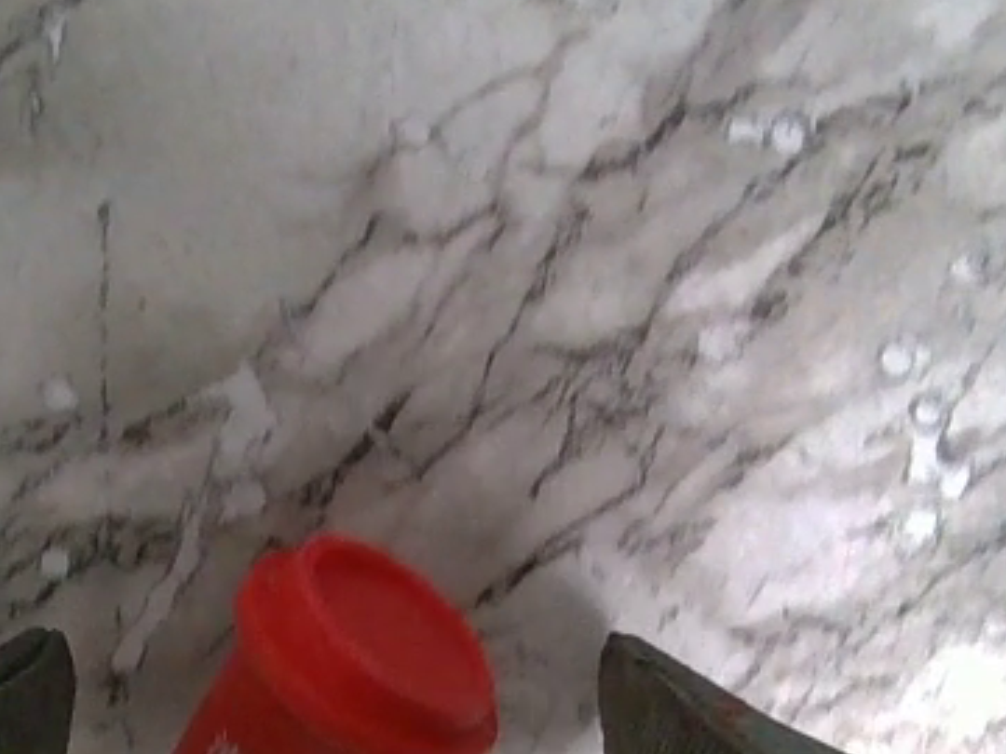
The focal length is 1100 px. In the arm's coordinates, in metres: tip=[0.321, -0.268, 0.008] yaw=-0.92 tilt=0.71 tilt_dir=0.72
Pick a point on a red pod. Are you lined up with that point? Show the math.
Red pod: pixel (314, 738)
Going straight down, the gripper lands at: (296, 655)
Error right in the picture ≈ 0.005 m
Error up in the picture ≈ -0.001 m
Picture right, in the arm's axes = (cos(yaw), sin(yaw)) = (cos(-0.92), sin(-0.92)) = (0.606, -0.796)
Picture up, in the arm's axes = (-sin(yaw), cos(yaw)) = (0.796, 0.606)
Move = error right * picture right + error up * picture up = 0.005 * (0.606, -0.796) + (-0.001) * (0.796, 0.606) = (0.002, -0.005) m
Target = tip + move = (0.321, -0.268) + (0.002, -0.005) = (0.323, -0.273) m
Length of the move = sqrt(0.002^2 + (-0.005)^2) = 0.005 m
Lined up (within 0.02 m)? 0.005 < 0.02, so yes
